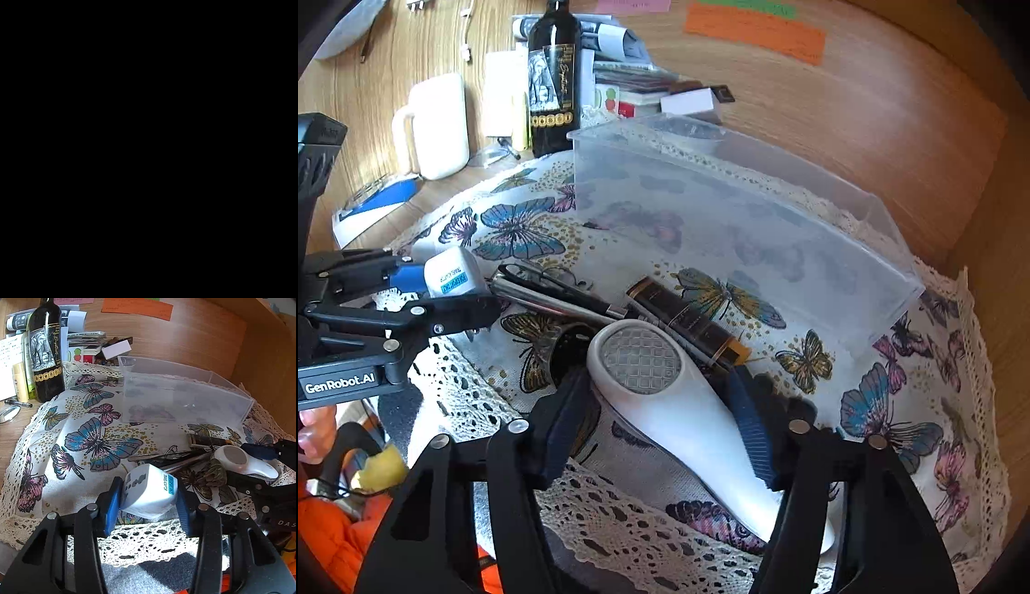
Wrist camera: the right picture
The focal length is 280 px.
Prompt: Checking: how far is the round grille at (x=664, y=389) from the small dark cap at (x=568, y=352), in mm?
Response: Approx. 61 mm.

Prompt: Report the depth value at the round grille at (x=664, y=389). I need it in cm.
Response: Approx. 10.1 cm.

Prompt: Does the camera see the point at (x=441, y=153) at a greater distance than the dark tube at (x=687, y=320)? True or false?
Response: True.

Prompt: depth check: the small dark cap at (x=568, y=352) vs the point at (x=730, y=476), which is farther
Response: The small dark cap at (x=568, y=352).

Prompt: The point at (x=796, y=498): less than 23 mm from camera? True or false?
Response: False.

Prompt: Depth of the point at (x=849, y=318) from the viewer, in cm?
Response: Approx. 15.8 cm.

